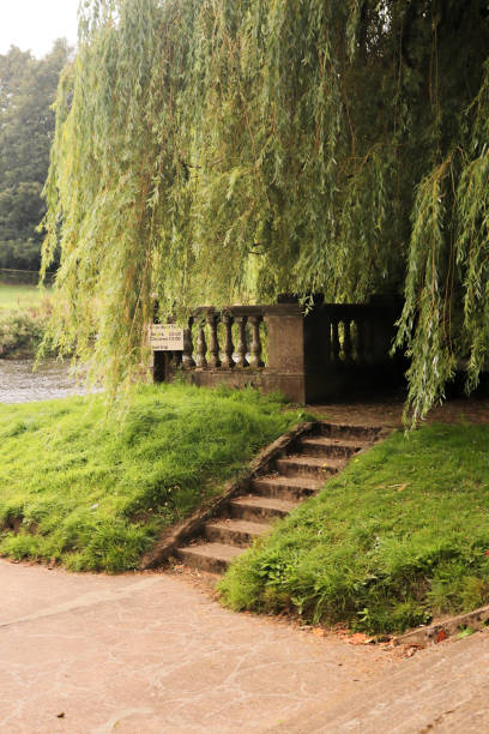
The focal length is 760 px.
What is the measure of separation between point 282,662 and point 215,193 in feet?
16.4

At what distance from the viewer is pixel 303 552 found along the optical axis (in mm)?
6430

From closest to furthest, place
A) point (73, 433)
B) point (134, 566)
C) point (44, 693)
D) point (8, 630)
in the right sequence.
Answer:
point (44, 693)
point (8, 630)
point (134, 566)
point (73, 433)

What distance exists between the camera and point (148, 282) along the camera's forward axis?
858 cm

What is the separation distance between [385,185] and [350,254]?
81 centimetres

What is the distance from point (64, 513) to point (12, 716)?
4.01 m

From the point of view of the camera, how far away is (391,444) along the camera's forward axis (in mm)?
8094

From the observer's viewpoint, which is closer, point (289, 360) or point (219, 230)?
point (219, 230)

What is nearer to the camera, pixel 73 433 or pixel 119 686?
pixel 119 686

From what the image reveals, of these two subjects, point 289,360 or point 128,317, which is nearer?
point 128,317

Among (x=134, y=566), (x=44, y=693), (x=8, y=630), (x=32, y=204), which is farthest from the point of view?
(x=32, y=204)

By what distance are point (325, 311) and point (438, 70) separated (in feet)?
11.9

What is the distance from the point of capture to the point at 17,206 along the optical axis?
37312mm

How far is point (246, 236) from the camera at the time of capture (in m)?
8.49

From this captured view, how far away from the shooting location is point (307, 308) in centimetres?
941

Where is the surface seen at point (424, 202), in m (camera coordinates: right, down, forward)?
(1.63, -1.49, 6.88)

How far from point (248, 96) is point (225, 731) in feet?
20.5

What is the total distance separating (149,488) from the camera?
8242 millimetres

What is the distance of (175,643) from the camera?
5586 millimetres

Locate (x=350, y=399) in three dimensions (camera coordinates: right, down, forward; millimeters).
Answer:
(1497, 465, 10758)

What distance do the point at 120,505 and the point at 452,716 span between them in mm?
5385

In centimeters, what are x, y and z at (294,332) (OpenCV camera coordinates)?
(66, -45, 1009)

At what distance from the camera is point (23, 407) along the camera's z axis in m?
12.6
